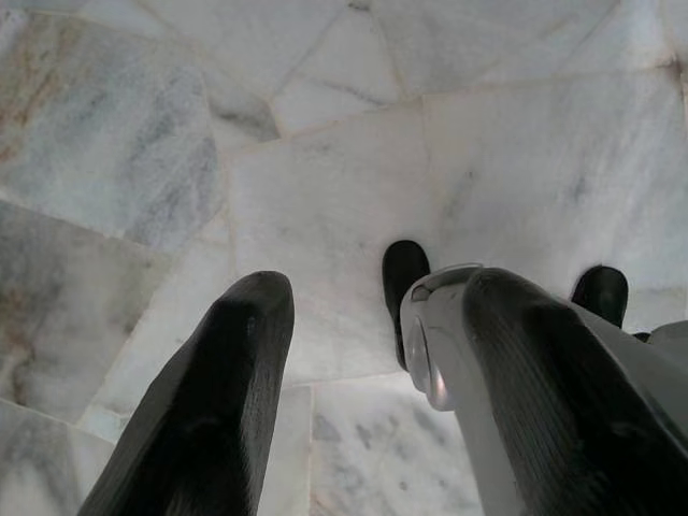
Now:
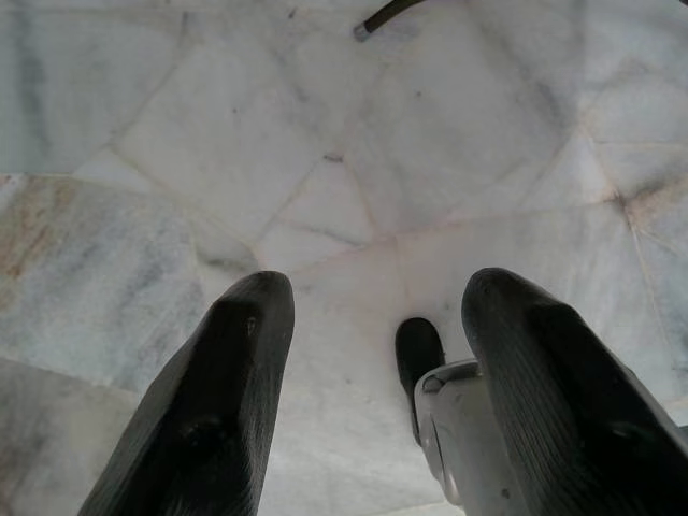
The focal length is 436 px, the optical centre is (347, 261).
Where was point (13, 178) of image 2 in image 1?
[13, 15]
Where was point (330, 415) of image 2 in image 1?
[342, 277]
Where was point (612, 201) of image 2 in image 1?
[666, 67]
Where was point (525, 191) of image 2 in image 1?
[569, 52]
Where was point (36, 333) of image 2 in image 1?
[46, 182]
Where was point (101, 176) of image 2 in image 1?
[108, 18]
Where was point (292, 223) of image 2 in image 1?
[312, 77]
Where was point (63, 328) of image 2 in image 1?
[74, 178]
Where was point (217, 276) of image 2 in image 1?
[231, 131]
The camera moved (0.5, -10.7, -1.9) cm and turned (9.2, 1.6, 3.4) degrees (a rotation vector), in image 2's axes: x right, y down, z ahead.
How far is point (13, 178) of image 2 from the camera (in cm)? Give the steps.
Same point in image 1: (13, 15)
Lens distortion: small
Corrected for the turn = (13, 15) rotated by (-9.2, -1.6, -3.4) degrees = (6, 115)
Disparity in y = 115 - 178 = -63 px
Pixels from centre = 115 - 261 = -146 px
Depth = (focal length * move down - pixels from centre * move ahead) / disparity = (436 * (-10.7) - (-146) * (-1.9)) / (-63) = (-4665.2 - 277.4) / (-63) = -4942.6 / (-63) = 78.5 cm
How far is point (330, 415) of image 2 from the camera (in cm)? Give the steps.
Same point in image 1: (342, 277)
Lens distortion: small
Corrected for the turn = (342, 277) rotated by (-9.2, -1.6, -3.4) degrees = (333, 349)
Disparity in y = 349 - 415 = -66 px
Pixels from centre = 349 - 261 = 88 px
Depth = (focal length * move down - pixels from centre * move ahead) / disparity = (436 * (-10.7) - 88 * (-1.9)) / (-66) = (-4665.2 - (-167.2)) / (-66) = -4498 / (-66) = 68.2 cm
